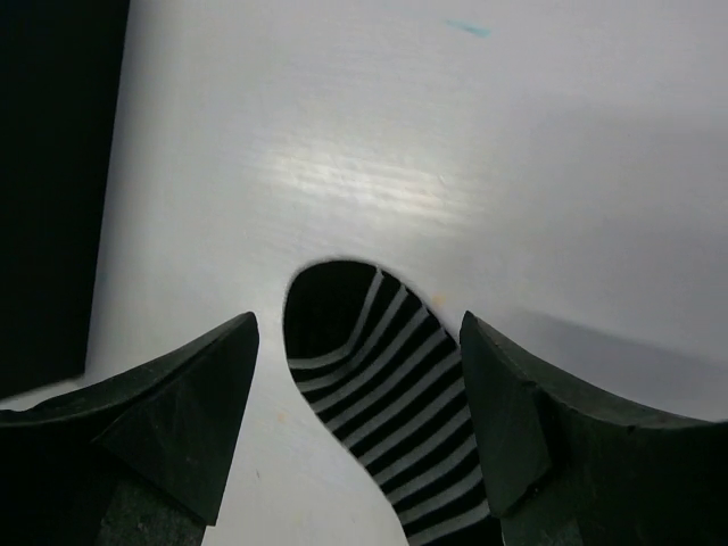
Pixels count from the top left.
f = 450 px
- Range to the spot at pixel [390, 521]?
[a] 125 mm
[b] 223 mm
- b
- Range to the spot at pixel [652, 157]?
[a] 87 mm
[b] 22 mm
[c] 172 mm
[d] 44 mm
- c
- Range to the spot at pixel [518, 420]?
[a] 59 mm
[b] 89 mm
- b
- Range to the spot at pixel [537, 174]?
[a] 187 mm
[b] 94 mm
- a
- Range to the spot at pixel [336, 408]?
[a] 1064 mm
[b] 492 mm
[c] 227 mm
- c
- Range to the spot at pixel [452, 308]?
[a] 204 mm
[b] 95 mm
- a
